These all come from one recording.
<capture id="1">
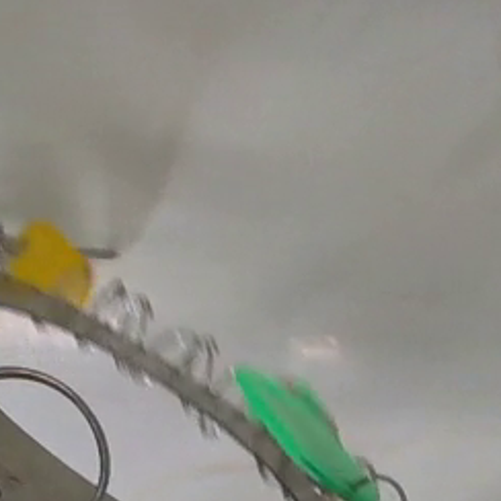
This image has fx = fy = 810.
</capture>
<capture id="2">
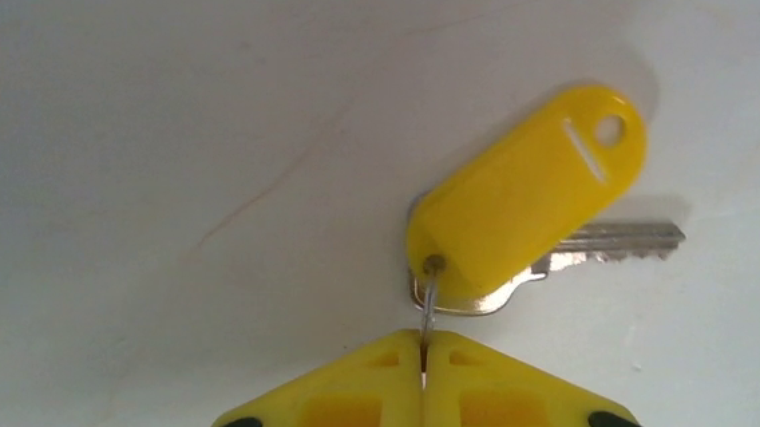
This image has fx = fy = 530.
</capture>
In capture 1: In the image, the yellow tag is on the left.
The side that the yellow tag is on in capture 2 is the right.
